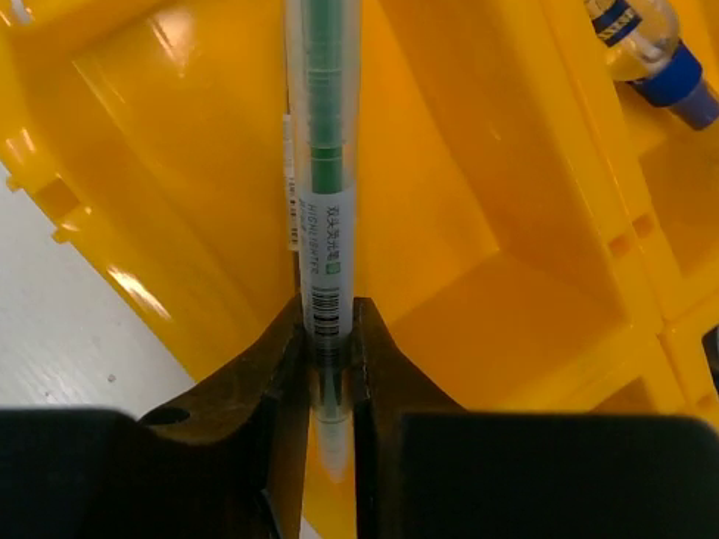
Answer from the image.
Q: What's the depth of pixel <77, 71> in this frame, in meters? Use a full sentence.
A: Looking through the camera, pixel <77, 71> is about 0.177 meters away.
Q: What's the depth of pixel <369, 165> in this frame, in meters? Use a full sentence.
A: Looking through the camera, pixel <369, 165> is about 0.213 meters away.
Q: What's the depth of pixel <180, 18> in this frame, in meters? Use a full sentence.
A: Looking through the camera, pixel <180, 18> is about 0.180 meters away.
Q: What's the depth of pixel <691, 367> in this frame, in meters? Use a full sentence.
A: Looking through the camera, pixel <691, 367> is about 0.184 meters away.
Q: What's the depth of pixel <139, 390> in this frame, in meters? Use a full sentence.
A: Looking through the camera, pixel <139, 390> is about 0.219 meters away.
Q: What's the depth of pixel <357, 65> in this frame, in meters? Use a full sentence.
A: Looking through the camera, pixel <357, 65> is about 0.085 meters away.
